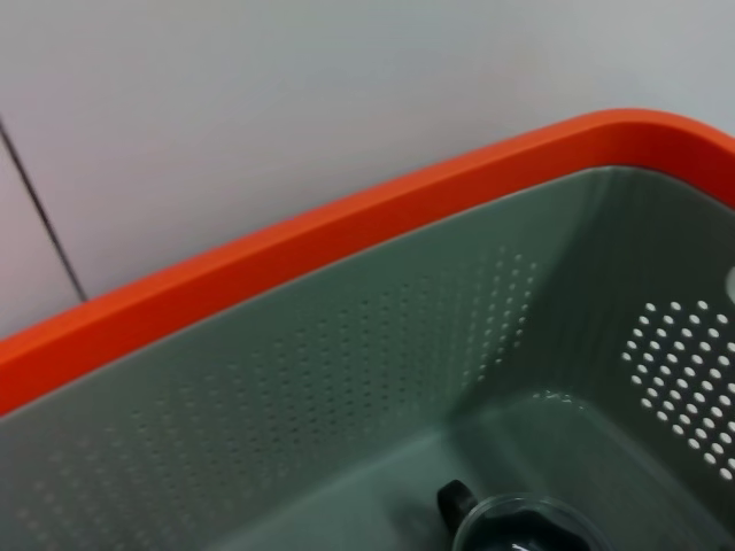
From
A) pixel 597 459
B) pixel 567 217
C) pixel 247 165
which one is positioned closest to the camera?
pixel 247 165

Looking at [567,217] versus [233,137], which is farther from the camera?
[567,217]

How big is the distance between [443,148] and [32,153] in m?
0.162

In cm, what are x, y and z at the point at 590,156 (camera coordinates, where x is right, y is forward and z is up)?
(9.7, 29.7, 5.2)

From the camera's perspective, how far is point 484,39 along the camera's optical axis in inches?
10.69

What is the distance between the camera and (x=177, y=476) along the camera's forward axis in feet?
1.005

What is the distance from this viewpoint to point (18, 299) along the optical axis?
0.271m

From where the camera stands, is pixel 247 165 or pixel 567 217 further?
pixel 567 217

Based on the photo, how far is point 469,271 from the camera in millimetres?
313

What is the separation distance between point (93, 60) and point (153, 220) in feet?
0.217

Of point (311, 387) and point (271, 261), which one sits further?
point (311, 387)

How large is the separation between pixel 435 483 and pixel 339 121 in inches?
8.32

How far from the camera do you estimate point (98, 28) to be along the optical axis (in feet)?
0.698

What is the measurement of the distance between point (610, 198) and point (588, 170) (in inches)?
0.82

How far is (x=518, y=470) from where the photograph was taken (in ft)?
1.264

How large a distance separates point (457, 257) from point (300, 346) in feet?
0.255

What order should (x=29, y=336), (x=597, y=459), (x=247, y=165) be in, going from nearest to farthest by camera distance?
(x=29, y=336), (x=247, y=165), (x=597, y=459)

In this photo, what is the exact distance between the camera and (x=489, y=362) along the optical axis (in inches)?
14.98

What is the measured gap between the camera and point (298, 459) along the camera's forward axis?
35.1cm

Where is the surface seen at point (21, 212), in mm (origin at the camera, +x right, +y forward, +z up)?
(-119, 248, 24)

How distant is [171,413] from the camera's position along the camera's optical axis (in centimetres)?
27.5

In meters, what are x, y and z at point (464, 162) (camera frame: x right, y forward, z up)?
(0.041, 0.274, 0.046)
